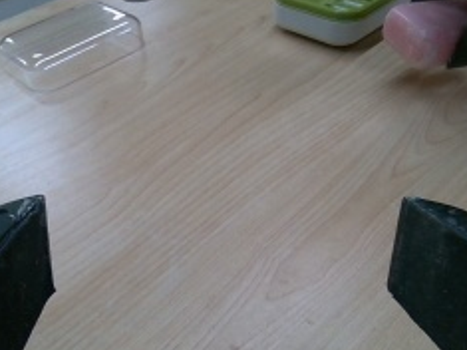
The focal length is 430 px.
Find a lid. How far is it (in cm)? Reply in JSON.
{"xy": [72, 42], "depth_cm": 42.0}
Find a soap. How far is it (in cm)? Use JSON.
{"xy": [434, 26], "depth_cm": 30.4}
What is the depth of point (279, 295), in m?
0.24
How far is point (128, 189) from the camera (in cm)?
30.3
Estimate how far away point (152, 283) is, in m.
0.25
